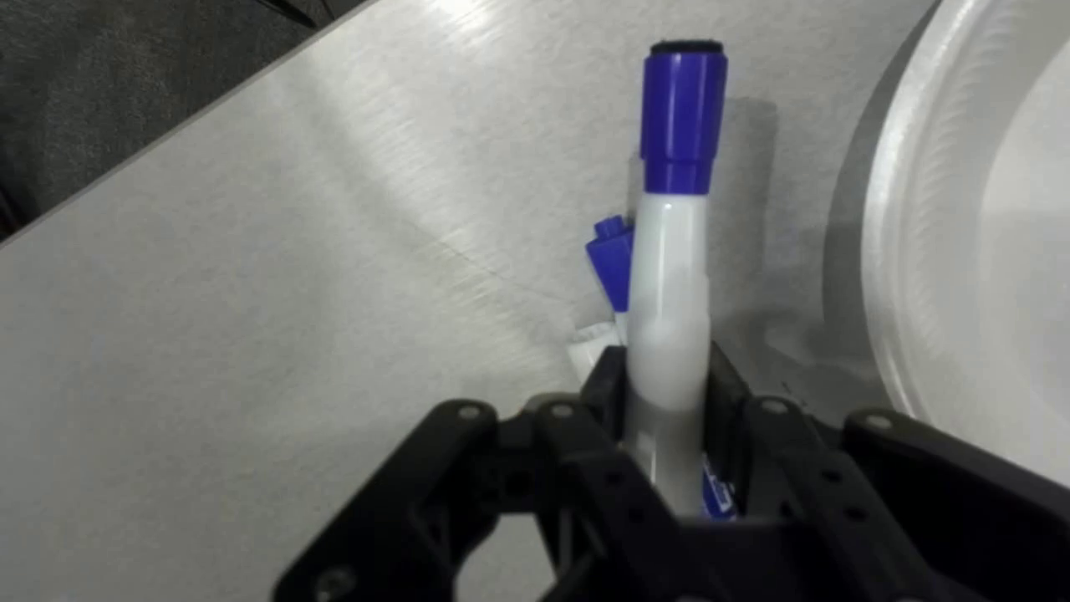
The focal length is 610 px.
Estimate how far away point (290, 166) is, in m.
0.22
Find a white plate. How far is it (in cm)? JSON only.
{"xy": [967, 201], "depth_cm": 17.3}
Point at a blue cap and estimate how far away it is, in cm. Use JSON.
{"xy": [685, 68], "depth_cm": 13.3}
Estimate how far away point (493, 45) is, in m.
0.19
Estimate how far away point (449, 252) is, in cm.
21.3
